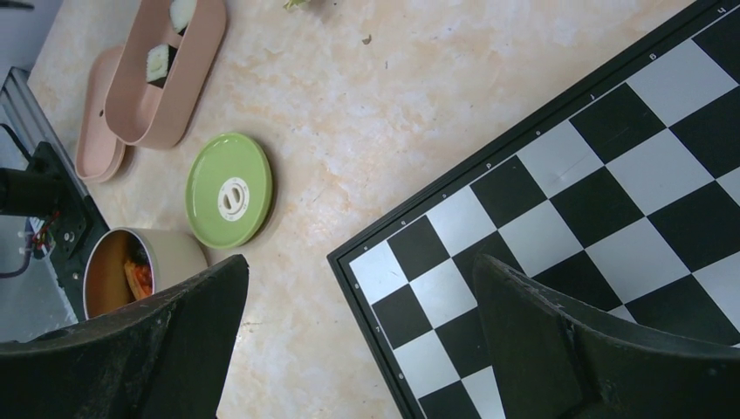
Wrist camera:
Query: Does moving the black-and-white chessboard at pixel (x=594, y=198) to the image centre require increasing its x-coordinate?
(A) no
(B) yes
Result: A
Query: Is the green round lid inside a full-height crop that spans from the image's right edge to the gripper?
(A) no
(B) yes
Result: A
